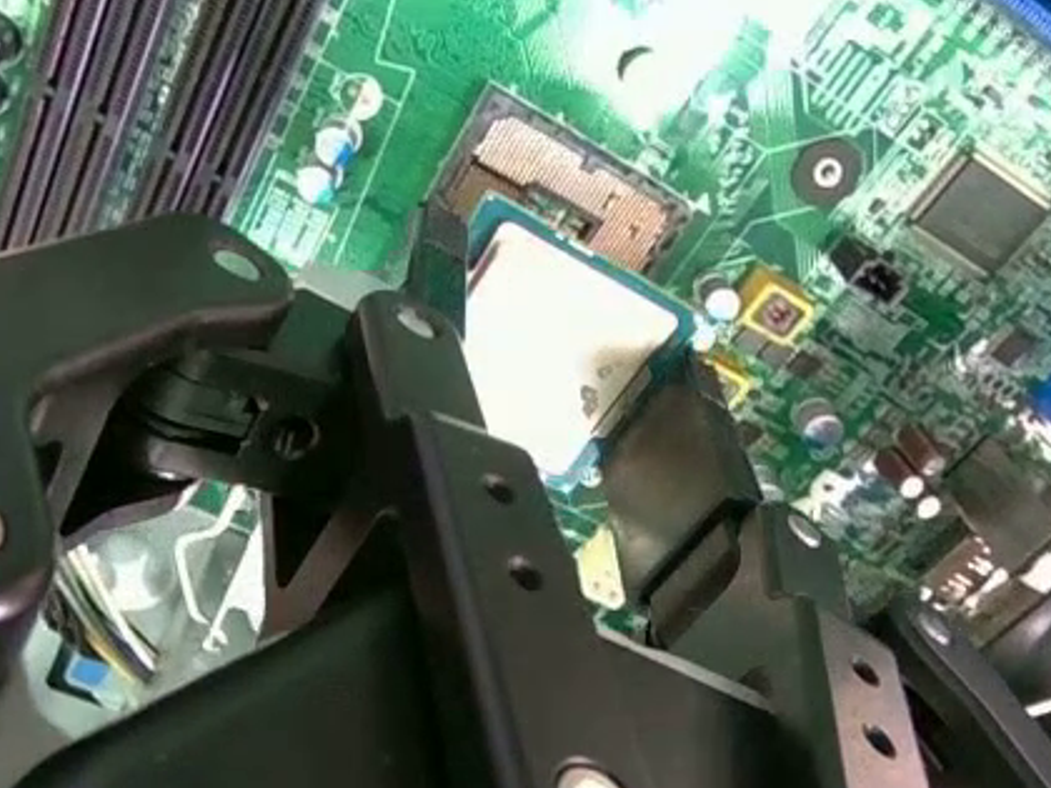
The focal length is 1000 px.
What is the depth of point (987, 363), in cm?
19.6
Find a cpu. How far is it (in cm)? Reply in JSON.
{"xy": [556, 336], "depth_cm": 15.3}
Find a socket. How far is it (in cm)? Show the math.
Pixel: (564, 171)
Opposite edges: (456, 139), (661, 253)
Size in pixels = sqrt((661 - 456)^2 + (253 - 139)^2) = 235 px
Real size ≈ 4.2 cm
Depth = focal length * real size / size in pixels = 1000 * 4.2 / 235 = 17.9 cm
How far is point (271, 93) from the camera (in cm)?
15.9
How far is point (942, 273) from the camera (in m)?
0.18
